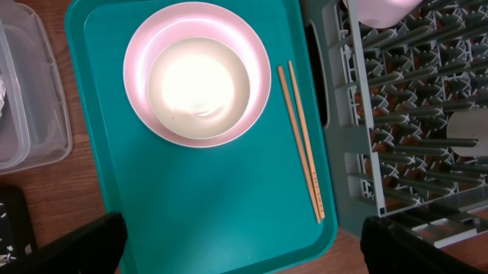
How far forward along the gripper's axis does the bowl at [188, 21] sit relative to the gripper's fingertips? Answer: 28.7 centimeters
sideways + vertical offset from gripper axis to the bowl at [188, 21] Answer: 7.3 centimeters to the left and 6.6 centimeters up
